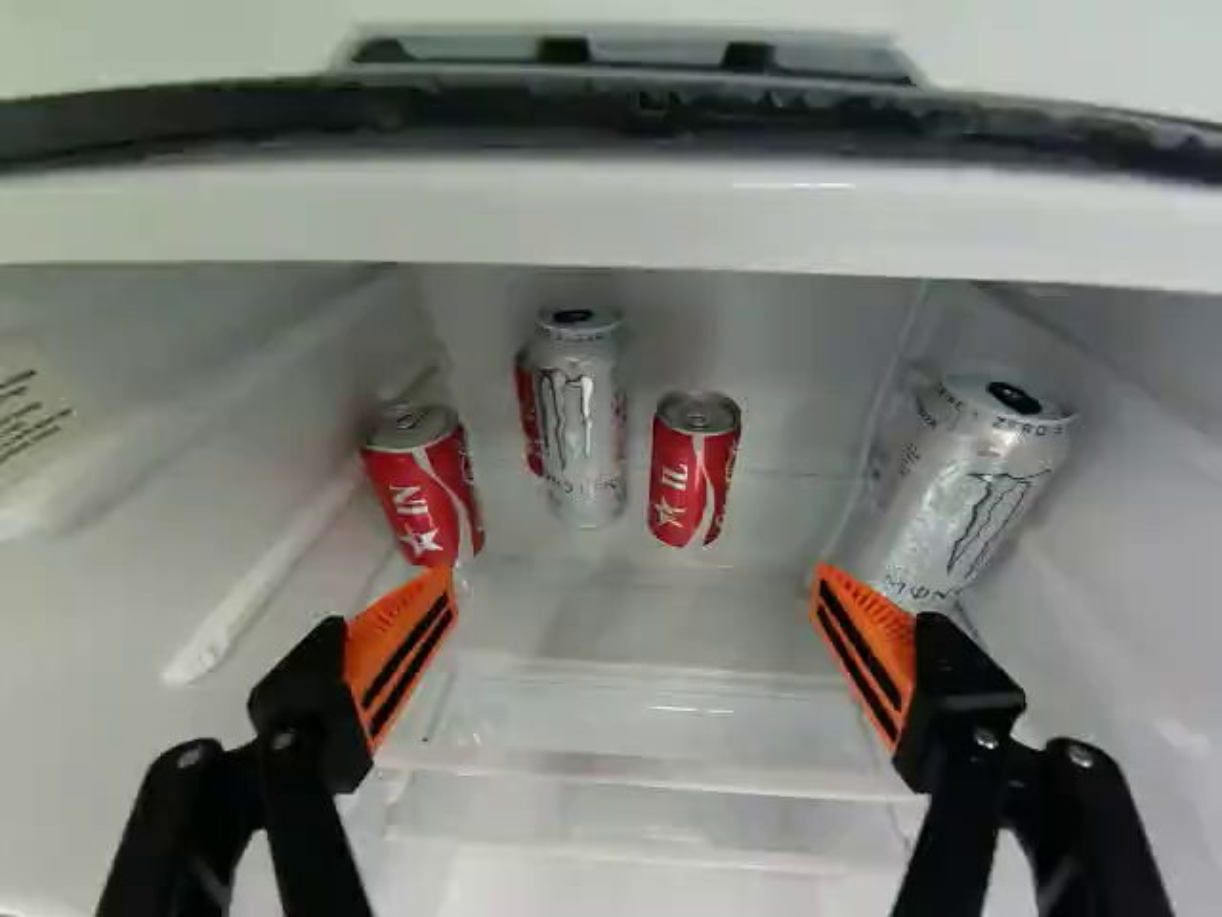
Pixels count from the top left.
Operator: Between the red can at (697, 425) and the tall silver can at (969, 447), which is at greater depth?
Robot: The red can
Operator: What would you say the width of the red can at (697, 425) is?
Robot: 5.3 centimetres
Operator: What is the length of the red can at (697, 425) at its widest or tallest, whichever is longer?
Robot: 10.5 centimetres
